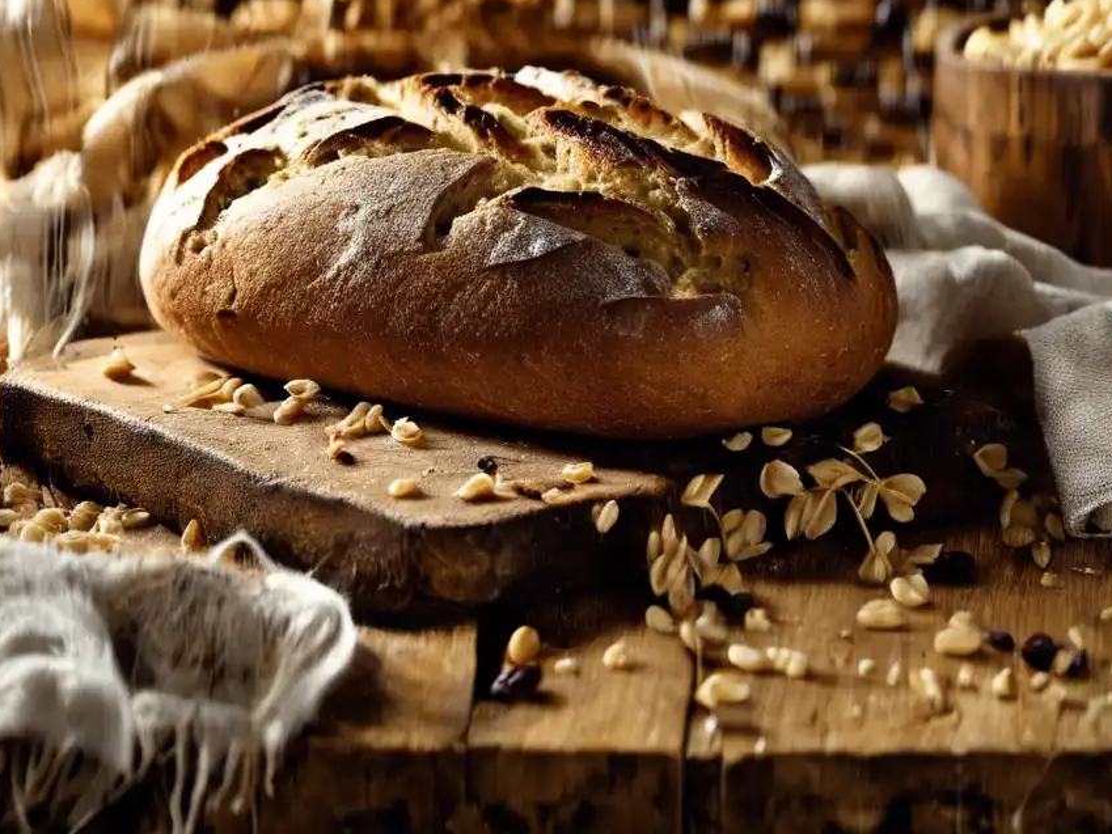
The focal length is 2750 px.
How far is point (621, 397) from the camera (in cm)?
81.8
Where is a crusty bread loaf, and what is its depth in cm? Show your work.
Location: (516, 258)
Edge pixels: (152, 215), (892, 300)
Size in the image = sqrt((892 - 152)^2 + (300 - 215)^2) = 745 px
True size: about 23.0 cm
Distance = focal length * true size / size in the image = 2750 * 23.0 / 745 = 84.9 cm
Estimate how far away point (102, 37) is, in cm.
108.2
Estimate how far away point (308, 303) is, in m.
0.85
